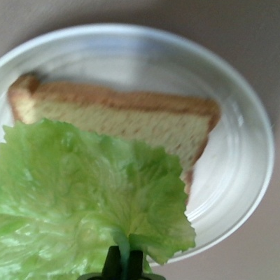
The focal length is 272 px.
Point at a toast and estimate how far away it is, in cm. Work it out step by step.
Position in the image: (129, 117)
Edge pixels: (27, 72), (203, 148)
Size in pixels = √((203 − 27)² + (148 − 72)²) = 192 px
Real size ≈ 10.8 cm
Distance from the camera = focal length × real size ÷ size in pixels = 272 × 10.8 ÷ 192 = 15.3 cm
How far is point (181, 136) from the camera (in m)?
0.161
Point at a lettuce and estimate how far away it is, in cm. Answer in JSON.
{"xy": [81, 199], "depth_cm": 13.4}
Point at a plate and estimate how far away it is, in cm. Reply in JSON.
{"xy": [234, 177], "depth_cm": 19.0}
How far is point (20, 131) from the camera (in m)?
0.132
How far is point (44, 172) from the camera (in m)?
0.132
